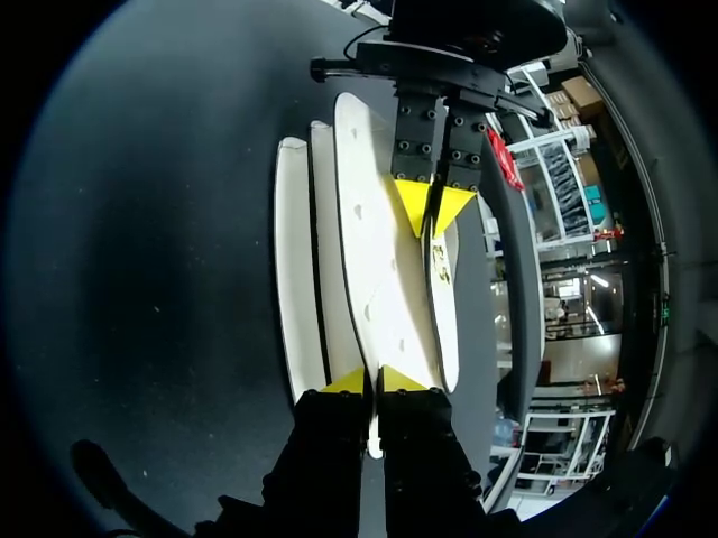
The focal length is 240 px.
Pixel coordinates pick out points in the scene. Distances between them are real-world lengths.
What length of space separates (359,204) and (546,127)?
13.8cm

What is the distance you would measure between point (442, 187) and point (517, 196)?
1.279 meters

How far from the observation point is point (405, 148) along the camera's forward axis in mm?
117

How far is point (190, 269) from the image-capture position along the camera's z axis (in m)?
0.100

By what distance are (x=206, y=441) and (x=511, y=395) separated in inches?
44.65

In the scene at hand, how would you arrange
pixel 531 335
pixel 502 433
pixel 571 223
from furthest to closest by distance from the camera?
pixel 502 433 > pixel 571 223 > pixel 531 335

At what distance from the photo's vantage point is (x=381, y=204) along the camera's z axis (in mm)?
133

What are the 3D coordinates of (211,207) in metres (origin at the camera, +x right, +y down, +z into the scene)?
(-0.094, -0.041, 0.111)

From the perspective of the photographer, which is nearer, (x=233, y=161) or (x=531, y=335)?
(x=233, y=161)

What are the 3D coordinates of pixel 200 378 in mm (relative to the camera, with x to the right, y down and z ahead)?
(-93, 54, 95)

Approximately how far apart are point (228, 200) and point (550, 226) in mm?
4572

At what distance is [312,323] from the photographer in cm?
13.8

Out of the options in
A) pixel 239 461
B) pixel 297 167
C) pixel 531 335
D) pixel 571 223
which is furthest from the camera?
pixel 571 223

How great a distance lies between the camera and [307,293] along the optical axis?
140 mm

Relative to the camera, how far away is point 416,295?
0.152 metres

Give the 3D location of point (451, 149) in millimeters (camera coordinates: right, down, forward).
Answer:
(47, -76, 120)

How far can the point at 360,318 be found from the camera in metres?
0.104

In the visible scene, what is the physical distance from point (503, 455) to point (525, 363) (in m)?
0.894

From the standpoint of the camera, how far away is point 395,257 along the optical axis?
13.8 centimetres

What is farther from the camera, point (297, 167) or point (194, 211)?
point (297, 167)

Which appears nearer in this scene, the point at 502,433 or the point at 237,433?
the point at 237,433

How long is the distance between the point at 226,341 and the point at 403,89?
0.170m

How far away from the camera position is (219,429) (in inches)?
3.69
